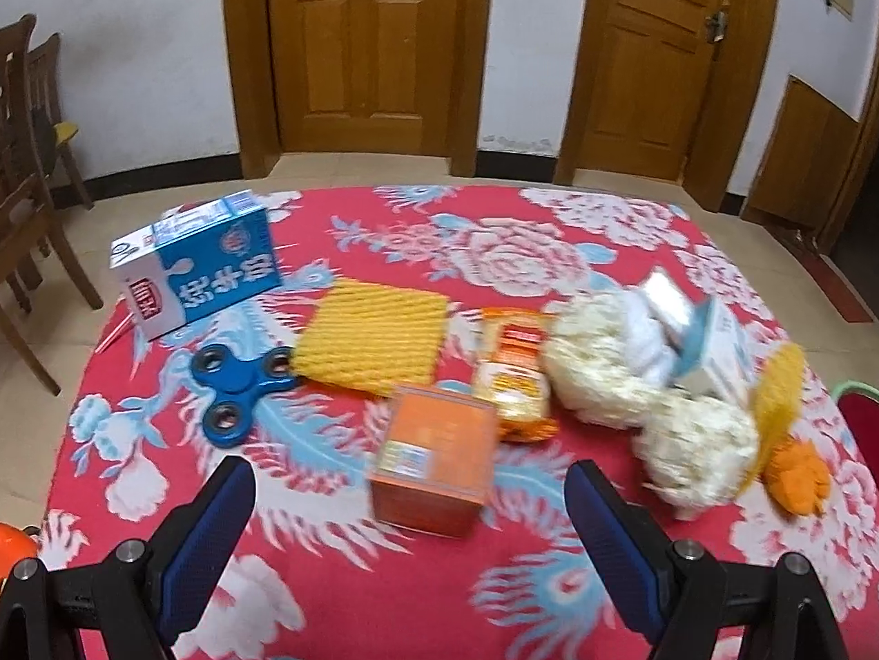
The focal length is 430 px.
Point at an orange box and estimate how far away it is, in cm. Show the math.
Pixel: (430, 479)
Edge pixels: (381, 447), (493, 475)
Size in the image = √((493 - 381)² + (475 - 447)²) = 115 px
Actual size ≈ 4.2 cm
Depth = focal length · actual size / size in the image = 430 · 4.2 / 115 = 15.7 cm
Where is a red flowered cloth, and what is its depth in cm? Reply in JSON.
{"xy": [349, 641], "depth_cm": 14.1}
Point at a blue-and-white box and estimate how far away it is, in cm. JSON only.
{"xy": [192, 263], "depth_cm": 24.0}
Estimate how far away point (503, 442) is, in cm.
21.0
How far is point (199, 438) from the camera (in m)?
0.203
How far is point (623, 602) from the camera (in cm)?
7.0
